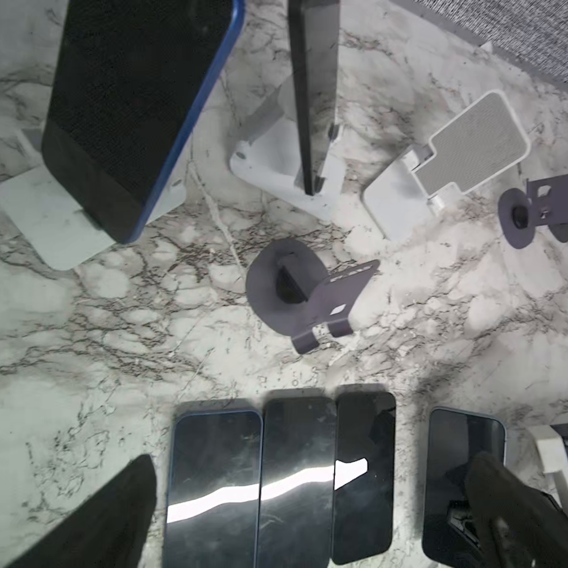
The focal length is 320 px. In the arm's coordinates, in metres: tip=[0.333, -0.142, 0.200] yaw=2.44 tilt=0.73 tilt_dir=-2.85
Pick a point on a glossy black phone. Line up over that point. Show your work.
Glossy black phone: pixel (365, 430)
Going straight down, the gripper lands at: (205, 384)
Offset right in the image ≈ 0.153 m
Offset up in the image ≈ -0.050 m
Image right, in the arm's axes = (cos(yaw), sin(yaw)) = (cos(2.44), sin(2.44)) = (-0.764, 0.645)
Image up, in the arm's axes = (-sin(yaw), cos(yaw)) = (-0.645, -0.764)
Move = offset right × image right + offset up × image up = 0.153 × (-0.764, 0.645) + (-0.050) × (-0.645, -0.764) = (-0.085, 0.137) m
New position = tip + move = (0.333, -0.142) + (-0.085, 0.137) = (0.248, -0.005) m
Length of the move = √((-0.085)² + 0.137²) = 0.161 m
Lined up before moving (within 0.02 m)? 0.161 ≥ 0.02, so no
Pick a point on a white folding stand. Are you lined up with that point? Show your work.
White folding stand: pixel (66, 237)
Going straight down, the gripper lands at: (205, 384)
Offset right in the image ≈ -0.101 m
Offset up in the image ≈ 0.102 m
Image right, in the arm's axes = (cos(yaw), sin(yaw)) = (cos(2.44), sin(2.44)) = (-0.764, 0.645)
Image up, in the arm's axes = (-sin(yaw), cos(yaw)) = (-0.645, -0.764)
Move = offset right × image right + offset up × image up = -0.101 × (-0.764, 0.645) + 0.102 × (-0.645, -0.764) = (0.011, -0.143) m
New position = tip + move = (0.333, -0.142) + (0.011, -0.143) = (0.344, -0.285) m
Length of the move = √(0.011² + (-0.143)²) = 0.143 m
Lined up (within 0.02 m)? 0.143 ≥ 0.02, so no
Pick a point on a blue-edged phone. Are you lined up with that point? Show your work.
Blue-edged phone: pixel (144, 52)
Going straight down, the gripper lands at: (205, 384)
Offset right in the image ≈ -0.052 m
Offset up in the image ≈ 0.153 m
Image right, in the arm's axes = (cos(yaw), sin(yaw)) = (cos(2.44), sin(2.44)) = (-0.764, 0.645)
Image up, in the arm's axes = (-sin(yaw), cos(yaw)) = (-0.645, -0.764)
Move = offset right × image right + offset up × image up = -0.052 × (-0.764, 0.645) + 0.153 × (-0.645, -0.764) = (-0.059, -0.150) m
New position = tip + move = (0.333, -0.142) + (-0.059, -0.150) = (0.274, -0.292) m
Length of the move = √((-0.059)² + (-0.150)²) = 0.161 m
Lined up (within 0.02 m)? 0.161 ≥ 0.02, so no
